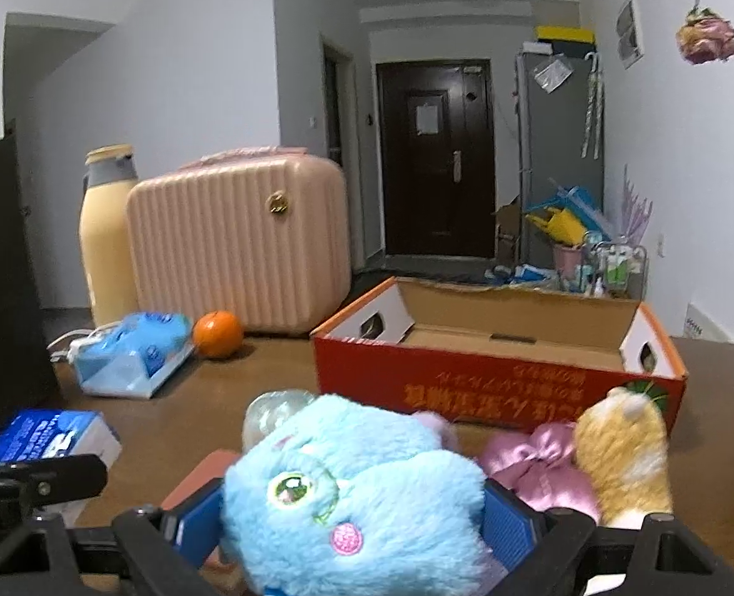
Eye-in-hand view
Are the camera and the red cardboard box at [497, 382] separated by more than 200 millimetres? Yes
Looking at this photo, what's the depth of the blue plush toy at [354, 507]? 11.0 centimetres
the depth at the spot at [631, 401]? 20.8 centimetres
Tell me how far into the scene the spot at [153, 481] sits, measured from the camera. 32.3 centimetres
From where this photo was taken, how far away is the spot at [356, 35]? 411.8 centimetres
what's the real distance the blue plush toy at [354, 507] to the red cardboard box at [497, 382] 27.7 centimetres
